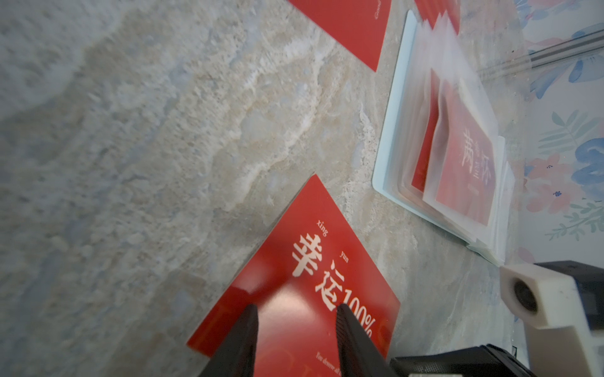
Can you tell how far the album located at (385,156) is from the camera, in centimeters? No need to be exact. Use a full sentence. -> The estimated depth of the album located at (385,156) from the camera is 16 centimeters.
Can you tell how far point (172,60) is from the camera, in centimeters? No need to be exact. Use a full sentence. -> The estimated depth of point (172,60) from the camera is 8 centimeters.
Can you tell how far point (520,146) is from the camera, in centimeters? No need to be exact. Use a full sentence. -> The estimated depth of point (520,146) from the camera is 49 centimeters.
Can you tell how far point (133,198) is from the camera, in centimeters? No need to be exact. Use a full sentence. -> The estimated depth of point (133,198) from the camera is 7 centimeters.
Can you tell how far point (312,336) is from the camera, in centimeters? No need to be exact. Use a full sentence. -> The estimated depth of point (312,336) from the camera is 12 centimeters.
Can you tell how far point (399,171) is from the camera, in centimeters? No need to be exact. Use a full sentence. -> The estimated depth of point (399,171) from the camera is 15 centimeters.
